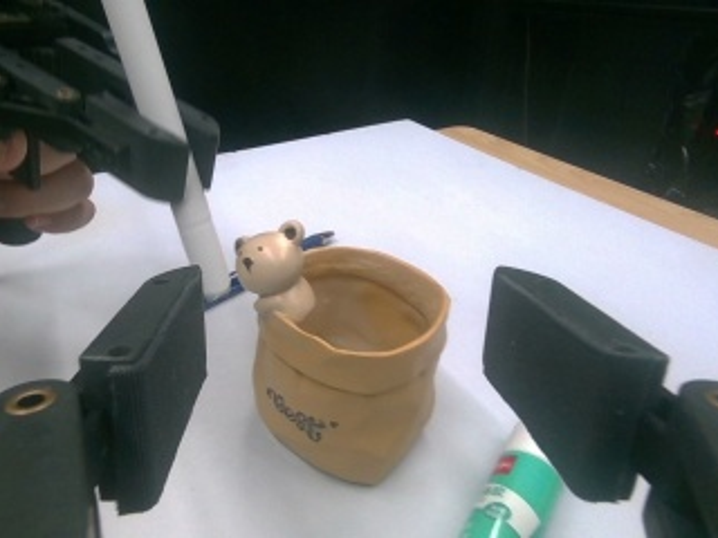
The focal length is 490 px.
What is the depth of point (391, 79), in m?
1.32
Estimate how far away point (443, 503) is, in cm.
20.3
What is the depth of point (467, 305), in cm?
31.5
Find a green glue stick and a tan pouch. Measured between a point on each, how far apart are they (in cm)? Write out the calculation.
Green glue stick: pixel (510, 514), depth ≈ 17.3 cm
Tan pouch: pixel (344, 364), depth ≈ 17.3 cm
Difference across the image ≈ 8.0 cm
Depth difference = 17.3 − 17.3 = 0.0 cm
Total distance = √(difference across the image² + depth difference²) = √(8.0² + 0.0²) = 8.0 cm
